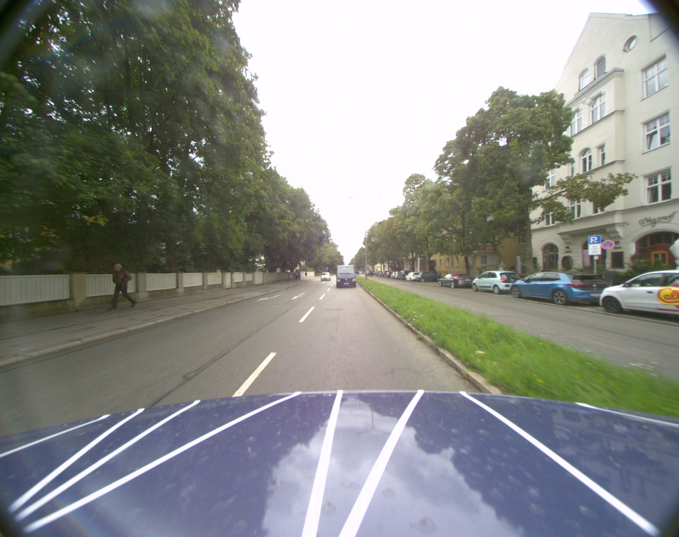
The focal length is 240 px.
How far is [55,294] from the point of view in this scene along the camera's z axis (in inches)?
342

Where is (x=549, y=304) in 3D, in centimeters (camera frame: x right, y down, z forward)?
(1042, 165, 1192)

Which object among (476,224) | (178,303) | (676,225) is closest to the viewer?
(178,303)

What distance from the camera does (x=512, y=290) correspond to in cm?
1391

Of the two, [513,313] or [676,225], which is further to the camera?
[676,225]

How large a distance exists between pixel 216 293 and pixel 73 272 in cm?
876

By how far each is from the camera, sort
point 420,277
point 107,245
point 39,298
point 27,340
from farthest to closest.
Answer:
point 420,277 → point 107,245 → point 39,298 → point 27,340

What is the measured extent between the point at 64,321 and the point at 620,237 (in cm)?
3089

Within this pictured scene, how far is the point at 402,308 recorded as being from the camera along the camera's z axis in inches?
324

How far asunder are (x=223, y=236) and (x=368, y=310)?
13968 mm

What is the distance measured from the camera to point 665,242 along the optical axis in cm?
1756

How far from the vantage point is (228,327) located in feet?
25.1

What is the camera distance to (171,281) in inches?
569

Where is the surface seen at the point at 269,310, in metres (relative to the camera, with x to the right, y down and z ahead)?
(-3.29, 1.79, 10.97)

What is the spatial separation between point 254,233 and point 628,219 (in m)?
29.9

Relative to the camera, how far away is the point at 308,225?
3444 centimetres

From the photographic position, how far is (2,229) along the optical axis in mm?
7403

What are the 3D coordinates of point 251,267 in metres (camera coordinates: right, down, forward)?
(-9.85, -0.45, 26.41)

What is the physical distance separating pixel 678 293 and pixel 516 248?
107ft

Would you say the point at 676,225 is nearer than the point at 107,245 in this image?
No

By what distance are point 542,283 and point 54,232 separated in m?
21.3

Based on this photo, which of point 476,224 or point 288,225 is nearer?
point 476,224

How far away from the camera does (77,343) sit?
20.0ft
